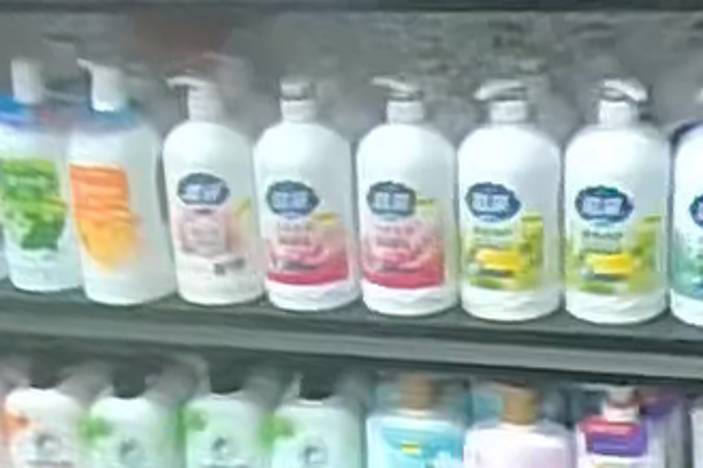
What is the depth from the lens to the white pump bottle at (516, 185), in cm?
120.7
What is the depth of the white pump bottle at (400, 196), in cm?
122.4
